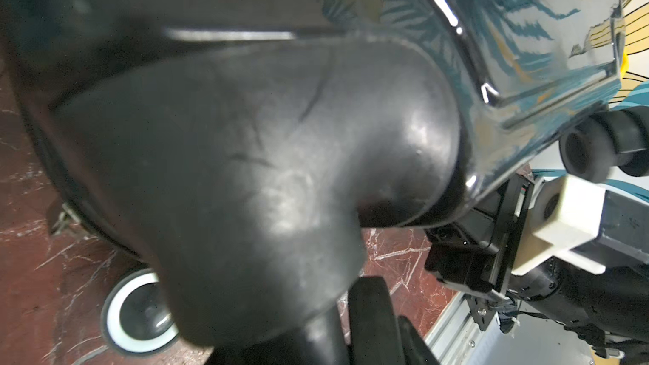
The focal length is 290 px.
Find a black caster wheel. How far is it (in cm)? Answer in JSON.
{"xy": [140, 331], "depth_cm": 18.5}
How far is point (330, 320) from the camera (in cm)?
6.0
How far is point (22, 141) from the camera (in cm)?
19.4
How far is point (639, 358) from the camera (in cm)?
23.9
